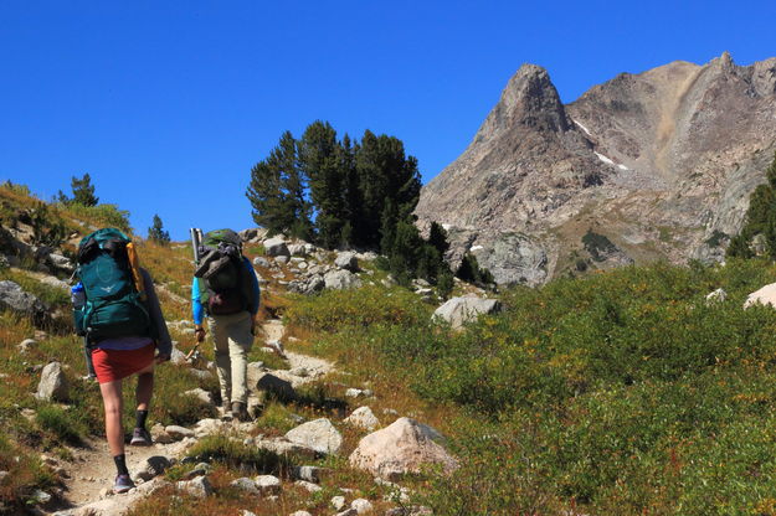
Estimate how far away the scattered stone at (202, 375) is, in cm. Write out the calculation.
Edge pixels: (189, 373), (213, 377)
Actual size ≈ 36.4 cm
Apparent size = sqrt((213 - 189)^2 + (377 - 373)^2) = 24 px
Focal length ≈ 600 px
Depth = focal length * actual size / apparent size = 600 * 36.4 / 24 = 910.0 cm
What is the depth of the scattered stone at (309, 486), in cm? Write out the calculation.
Edge pixels: (294, 482), (320, 490)
Actual size ≈ 26.2 cm
Apparent size = sqrt((320 - 294)^2 + (490 - 482)^2) = 27 px
Depth = focal length * actual size / apparent size = 600 * 26.2 / 27 = 582.2 cm
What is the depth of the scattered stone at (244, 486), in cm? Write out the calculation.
Edge pixels: (231, 481), (260, 491)
Actual size ≈ 26.6 cm
Apparent size = sqrt((260 - 231)^2 + (491 - 481)^2) = 31 px
Depth = focal length * actual size / apparent size = 600 * 26.6 / 31 = 514.8 cm
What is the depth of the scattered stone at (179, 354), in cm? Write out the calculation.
Edge pixels: (174, 341), (174, 364)
Actual size ≈ 36.4 cm
Apparent size = 364 - 341 = 23 px
Depth = focal length * actual size / apparent size = 600 * 36.4 / 23 = 949.6 cm
